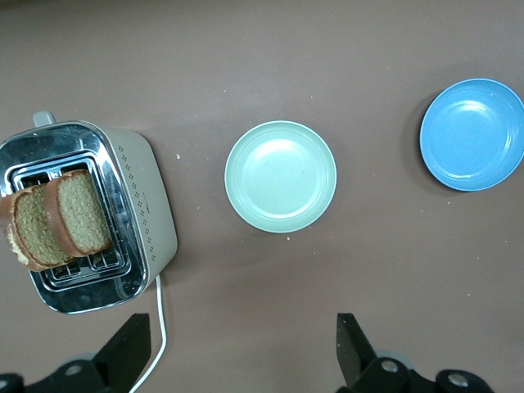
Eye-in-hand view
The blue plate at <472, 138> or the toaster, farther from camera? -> blue plate
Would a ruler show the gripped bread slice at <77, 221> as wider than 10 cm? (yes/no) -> no
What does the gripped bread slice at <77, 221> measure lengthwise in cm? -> 10.0
